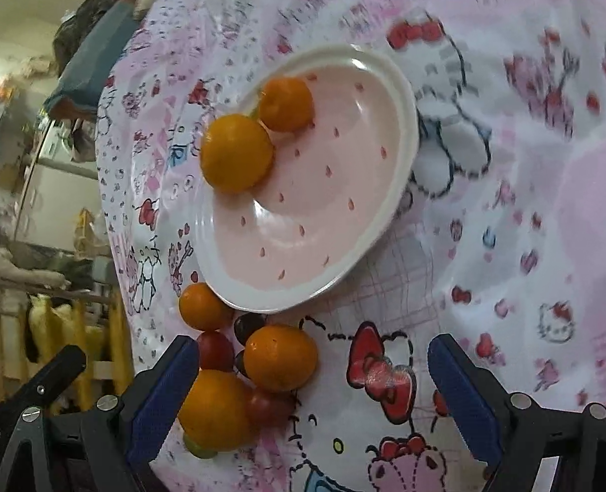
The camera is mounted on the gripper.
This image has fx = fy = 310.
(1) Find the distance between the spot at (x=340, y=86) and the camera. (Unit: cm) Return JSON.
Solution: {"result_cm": 20.2}
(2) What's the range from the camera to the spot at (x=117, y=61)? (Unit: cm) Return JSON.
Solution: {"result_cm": 42.3}
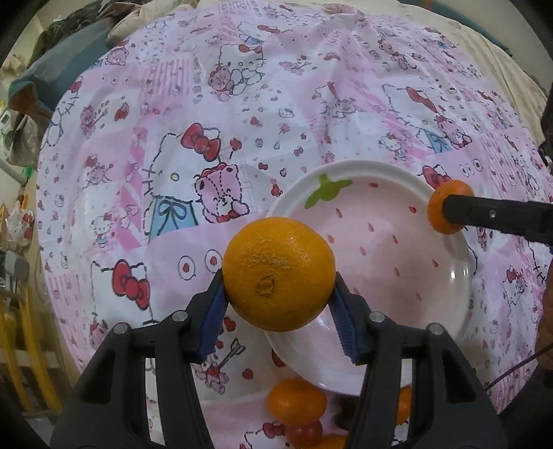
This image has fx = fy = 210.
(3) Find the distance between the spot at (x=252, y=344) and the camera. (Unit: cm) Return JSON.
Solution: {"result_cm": 13.8}
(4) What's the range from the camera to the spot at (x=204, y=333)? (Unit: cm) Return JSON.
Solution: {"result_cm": 7.0}
